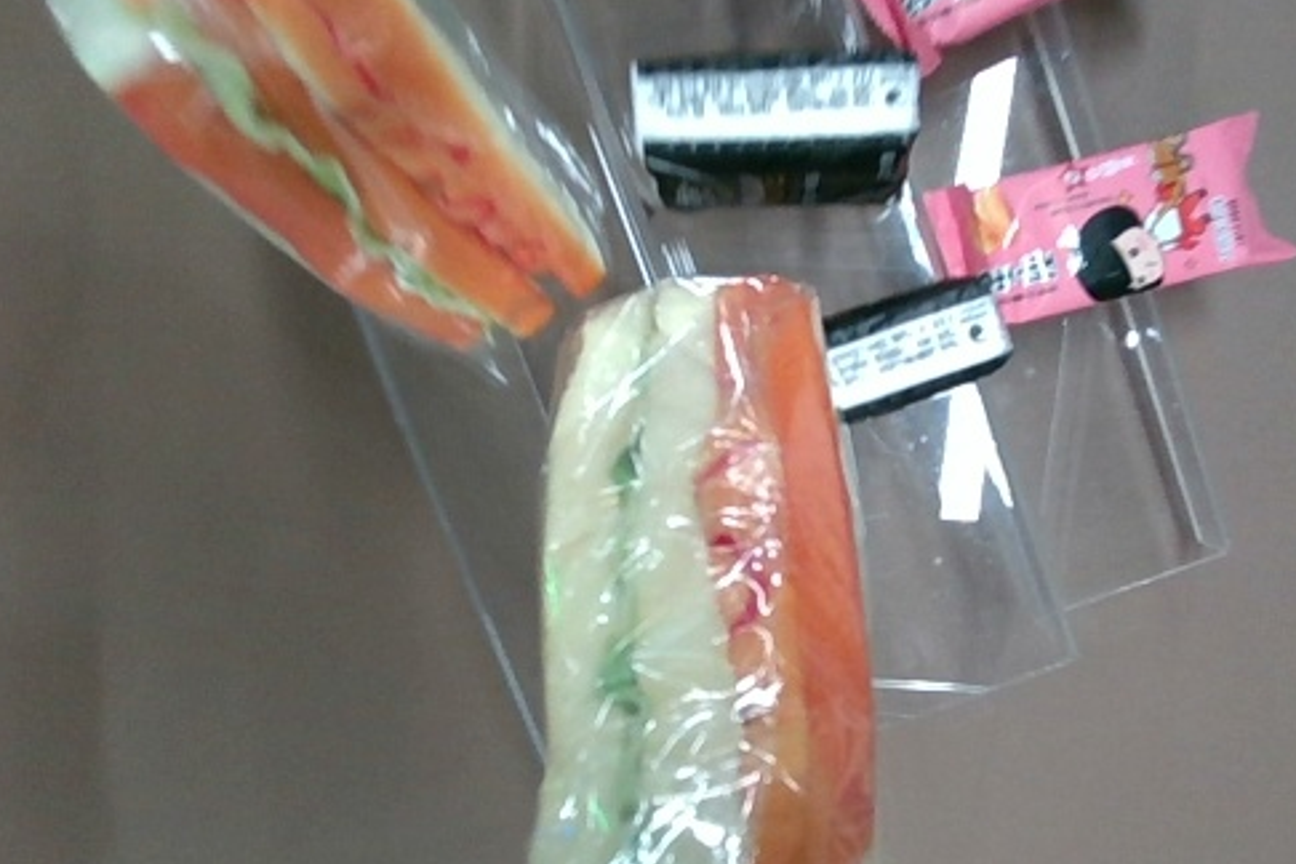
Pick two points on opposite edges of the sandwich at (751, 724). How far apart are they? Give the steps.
Actual size ≈ 4.3 cm
Edges: (548, 719), (873, 727)
Size in pixels = √((873 − 548)² + (727 − 719)²) = 325 px
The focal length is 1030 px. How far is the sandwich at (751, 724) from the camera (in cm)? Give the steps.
Depth = focal length × actual size / size in pixels = 1030 × 4.3 / 325 = 13.6 cm
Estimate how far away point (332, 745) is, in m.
0.420
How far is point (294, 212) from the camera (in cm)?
18.9
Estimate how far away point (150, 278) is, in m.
0.398
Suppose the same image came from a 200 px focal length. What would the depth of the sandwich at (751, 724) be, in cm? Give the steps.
Depth = focal length × actual size / size in pixels = 200 × 4.3 / 325 = 2.6 cm
